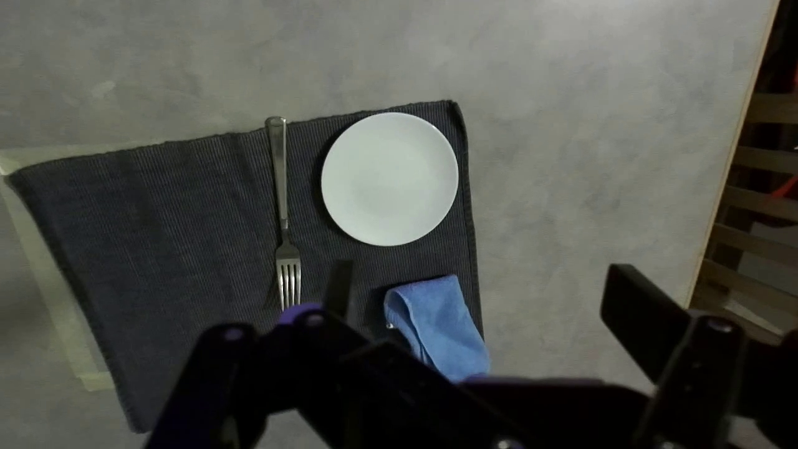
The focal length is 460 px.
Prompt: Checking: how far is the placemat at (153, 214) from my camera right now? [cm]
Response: 44.1 cm

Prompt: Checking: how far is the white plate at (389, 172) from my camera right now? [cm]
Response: 46.1 cm

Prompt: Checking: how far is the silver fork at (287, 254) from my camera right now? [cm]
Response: 47.5 cm

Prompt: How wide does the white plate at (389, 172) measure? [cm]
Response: 13.9 cm

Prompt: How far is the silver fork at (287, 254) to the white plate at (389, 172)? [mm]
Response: 136 mm

